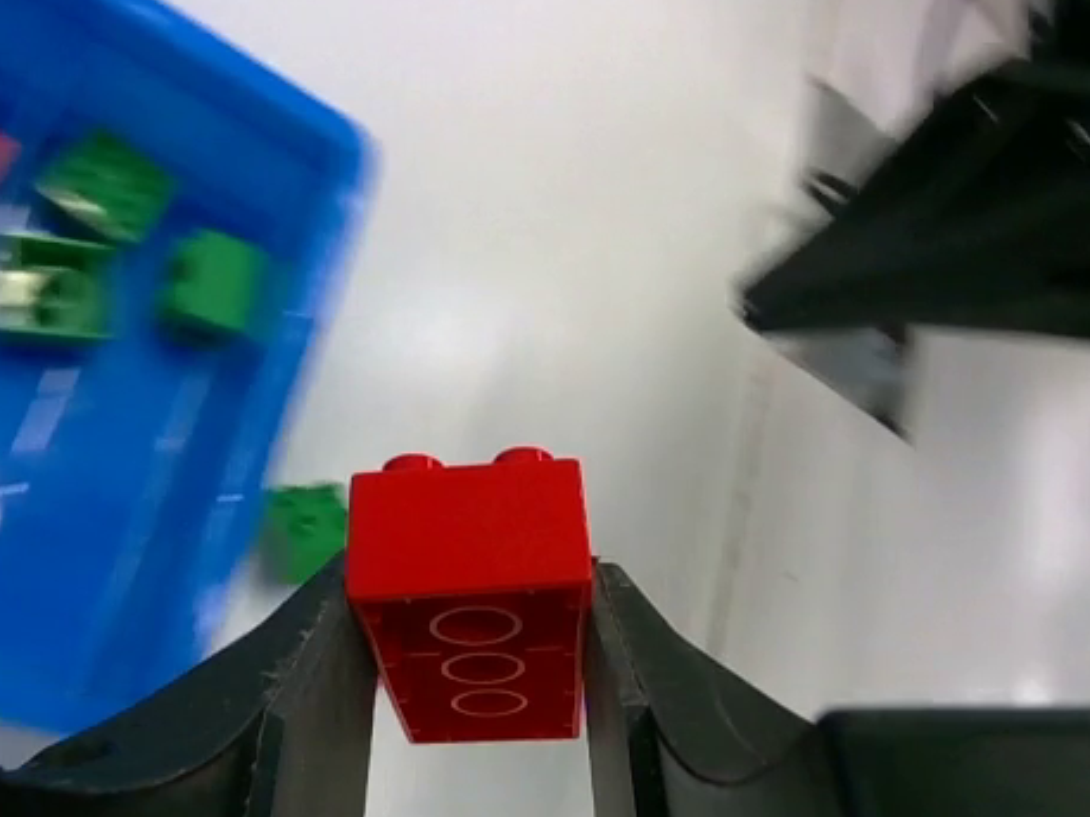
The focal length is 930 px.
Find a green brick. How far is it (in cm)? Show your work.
Pixel: (212, 276)
Endpoints: (201, 335), (222, 232)
Apparent size = sqrt((222 - 201)^2 + (335 - 232)^2) = 105 px
Physical size ≈ 3.6 cm
Distance = focal length * physical size / apparent size = 930 * 3.6 / 105 = 31.9 cm
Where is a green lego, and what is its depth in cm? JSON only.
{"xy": [100, 181], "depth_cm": 30.8}
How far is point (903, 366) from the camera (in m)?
0.602
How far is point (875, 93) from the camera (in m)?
0.639
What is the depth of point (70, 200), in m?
0.301
